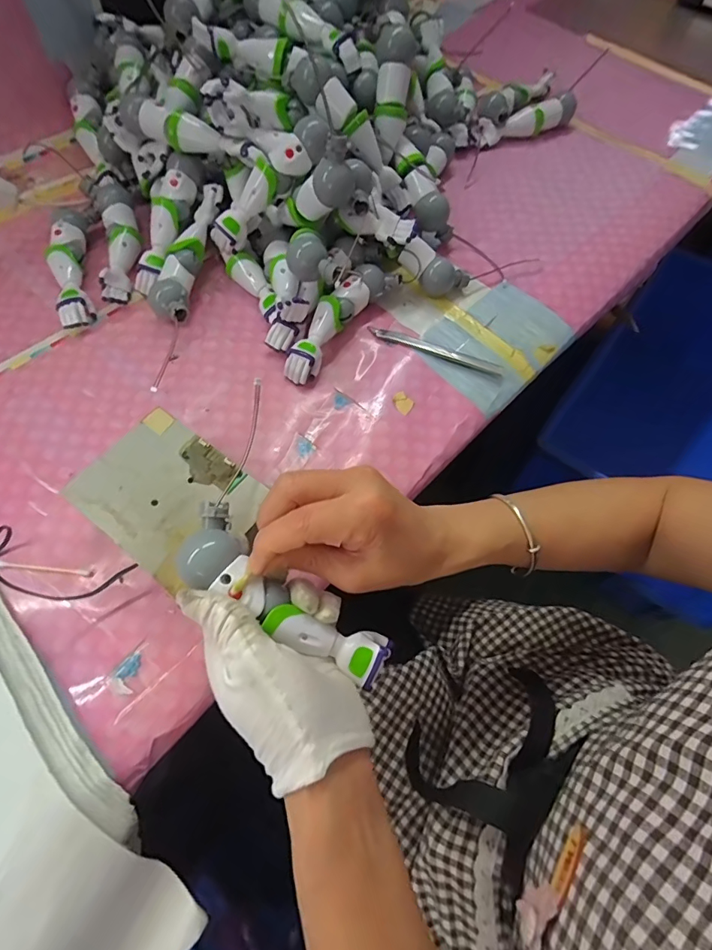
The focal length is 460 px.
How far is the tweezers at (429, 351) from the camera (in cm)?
44.2
